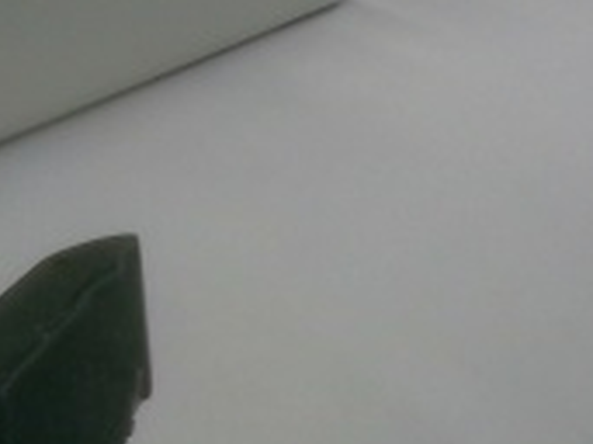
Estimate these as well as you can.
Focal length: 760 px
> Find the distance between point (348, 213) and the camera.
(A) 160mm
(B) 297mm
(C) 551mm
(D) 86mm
B
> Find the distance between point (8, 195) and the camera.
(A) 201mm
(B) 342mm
B
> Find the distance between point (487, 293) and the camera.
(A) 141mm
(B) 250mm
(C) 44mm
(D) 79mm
B
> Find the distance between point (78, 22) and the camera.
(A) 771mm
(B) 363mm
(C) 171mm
B
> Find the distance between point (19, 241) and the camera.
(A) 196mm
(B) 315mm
B
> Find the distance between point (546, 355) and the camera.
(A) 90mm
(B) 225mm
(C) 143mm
B
